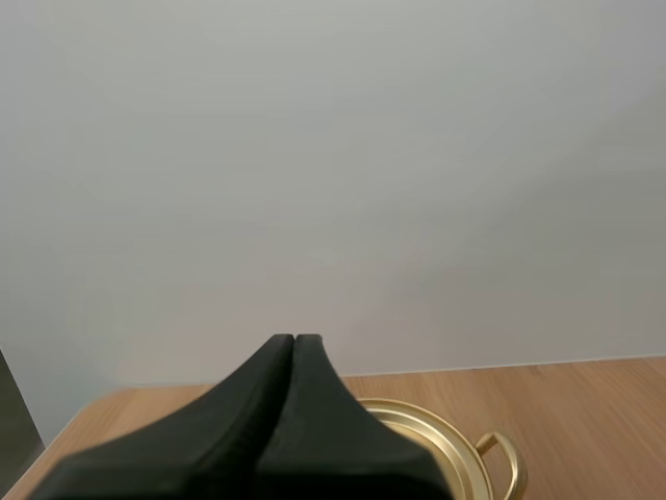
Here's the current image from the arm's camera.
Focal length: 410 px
Comparing how far the spot at pixel (254, 107) and the spot at pixel (31, 275) are from the camera, the farther is the spot at pixel (31, 275).
The spot at pixel (69, 335) sits 493 mm from the camera.
From the lens, the spot at pixel (120, 194) is about 423 mm away.
